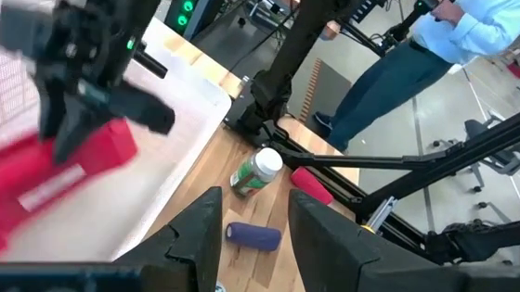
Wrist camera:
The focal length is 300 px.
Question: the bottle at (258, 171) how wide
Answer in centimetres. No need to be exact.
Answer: 6

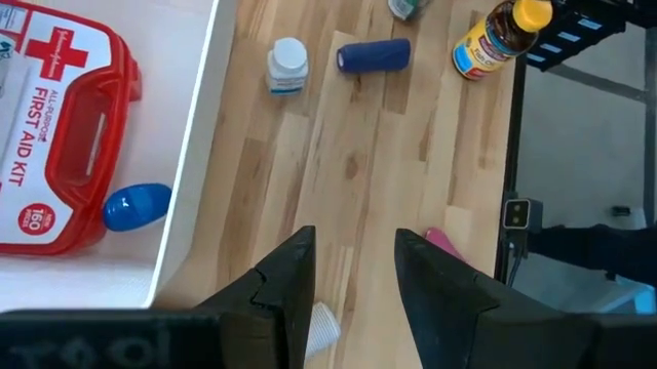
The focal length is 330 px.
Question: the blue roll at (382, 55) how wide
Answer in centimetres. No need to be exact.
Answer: 4

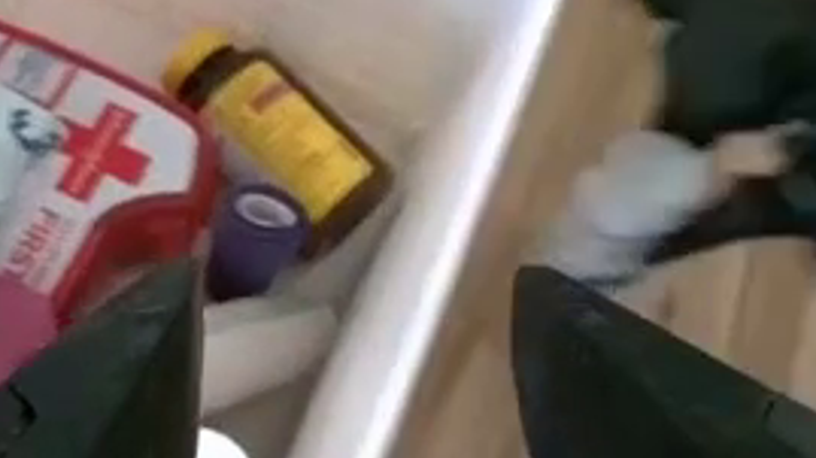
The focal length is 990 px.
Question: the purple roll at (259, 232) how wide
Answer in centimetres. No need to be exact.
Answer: 4

